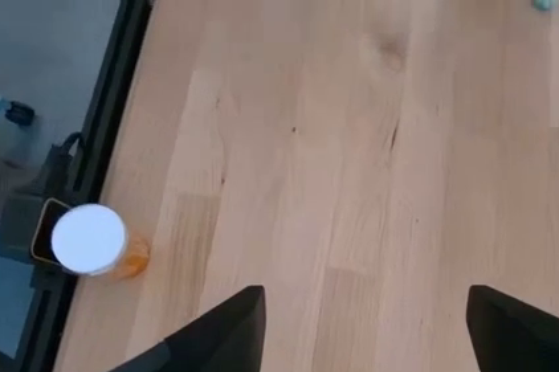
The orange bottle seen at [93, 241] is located 23.2 cm from the end effector's fingertips.
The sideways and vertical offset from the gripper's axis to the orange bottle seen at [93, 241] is 16.1 cm to the left and 4.5 cm down.
